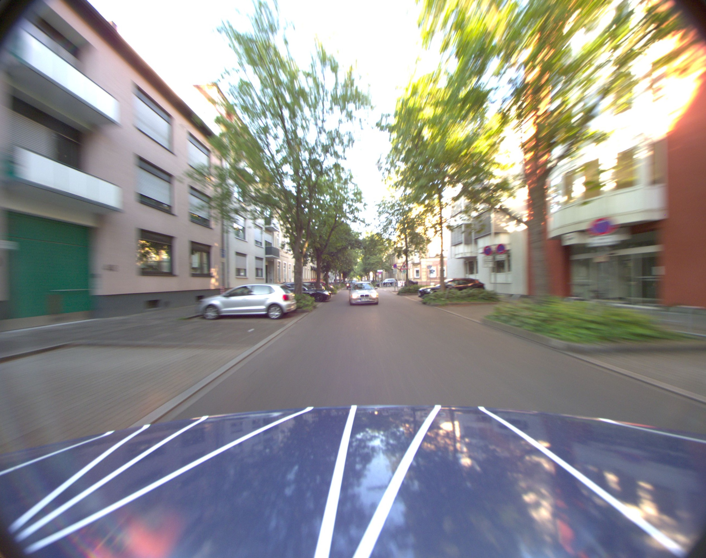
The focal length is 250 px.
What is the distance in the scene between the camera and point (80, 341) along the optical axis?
639 centimetres

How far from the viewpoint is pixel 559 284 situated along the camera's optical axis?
13490mm

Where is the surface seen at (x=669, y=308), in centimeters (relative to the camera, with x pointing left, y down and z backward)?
(-1114, 93, -876)

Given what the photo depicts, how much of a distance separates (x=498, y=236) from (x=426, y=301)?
296 inches

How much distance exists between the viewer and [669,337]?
5457 mm

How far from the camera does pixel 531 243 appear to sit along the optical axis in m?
7.00

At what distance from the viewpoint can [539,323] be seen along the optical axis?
624 cm

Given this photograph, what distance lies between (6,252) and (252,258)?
1488cm

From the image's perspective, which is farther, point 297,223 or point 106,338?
point 297,223

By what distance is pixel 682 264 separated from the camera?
842 centimetres

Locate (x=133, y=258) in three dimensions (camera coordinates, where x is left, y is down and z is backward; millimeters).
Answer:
(8867, -923, -9933)

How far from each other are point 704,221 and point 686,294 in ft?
7.70

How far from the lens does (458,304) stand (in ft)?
45.1

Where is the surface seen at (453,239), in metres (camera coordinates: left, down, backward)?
(-9.74, -4.14, -24.42)

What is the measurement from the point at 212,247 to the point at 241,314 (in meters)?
8.04

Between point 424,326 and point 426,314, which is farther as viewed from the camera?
point 426,314

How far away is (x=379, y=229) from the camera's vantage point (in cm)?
2520

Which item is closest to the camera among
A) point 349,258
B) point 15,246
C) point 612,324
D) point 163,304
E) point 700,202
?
point 612,324

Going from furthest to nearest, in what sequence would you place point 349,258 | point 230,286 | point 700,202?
point 349,258, point 230,286, point 700,202

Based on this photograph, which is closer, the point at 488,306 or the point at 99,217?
the point at 99,217

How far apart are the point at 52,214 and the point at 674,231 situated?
66.3ft

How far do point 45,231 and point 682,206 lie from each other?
20.3 meters

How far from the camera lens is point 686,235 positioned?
8286mm
